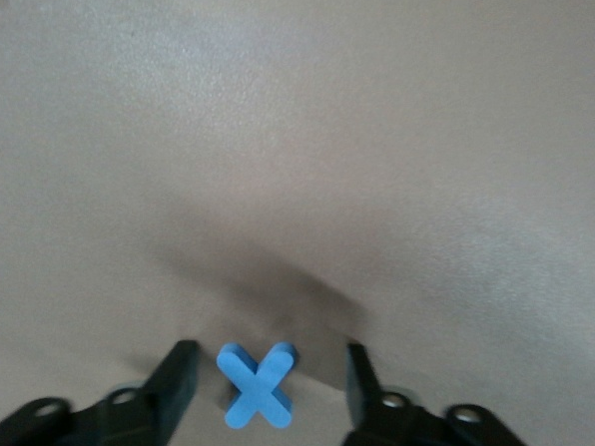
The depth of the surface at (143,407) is 4 inches.
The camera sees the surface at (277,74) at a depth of 5 inches.
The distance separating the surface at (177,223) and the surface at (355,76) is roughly 3 inches.
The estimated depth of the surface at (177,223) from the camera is 6 inches.
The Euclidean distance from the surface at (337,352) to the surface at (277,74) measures 4 inches.
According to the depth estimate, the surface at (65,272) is 6 inches from the camera.
